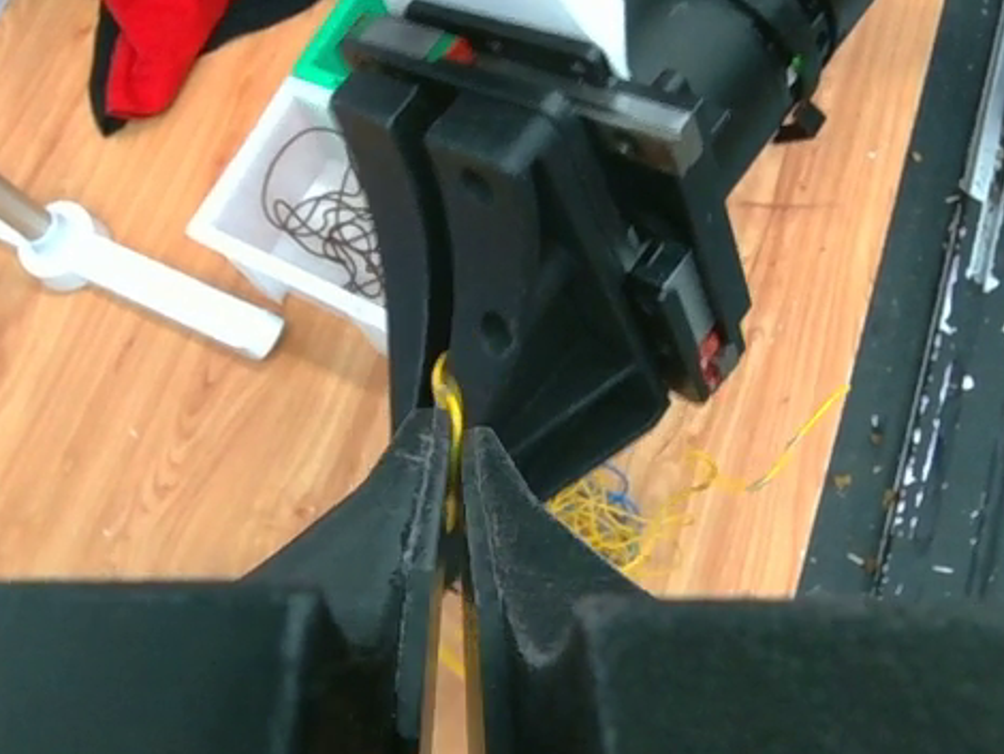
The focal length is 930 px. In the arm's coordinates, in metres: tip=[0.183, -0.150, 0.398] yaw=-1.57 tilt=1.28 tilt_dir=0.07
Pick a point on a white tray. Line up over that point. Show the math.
White tray: pixel (244, 216)
Going straight down, the gripper lands at: (618, 637)
Gap right in the image ≈ -0.211 m
Gap up in the image ≈ 0.241 m
Image right, in the arm's axes = (cos(yaw), sin(yaw)) = (cos(-1.57), sin(-1.57)) = (0.001, -1.000)
Image up, in the arm's axes = (-sin(yaw), cos(yaw)) = (1.000, 0.001)
Move = gap right * image right + gap up * image up = -0.211 * (0.001, -1.000) + 0.241 * (1.000, 0.001) = (0.241, 0.211) m
New position = tip + move = (0.183, -0.150) + (0.241, 0.211) = (0.424, 0.061) m
Distance to move = sqrt(0.241^2 + 0.211^2) = 0.320 m
Lined up already (within 0.02 m)? 0.320 >= 0.02, so no
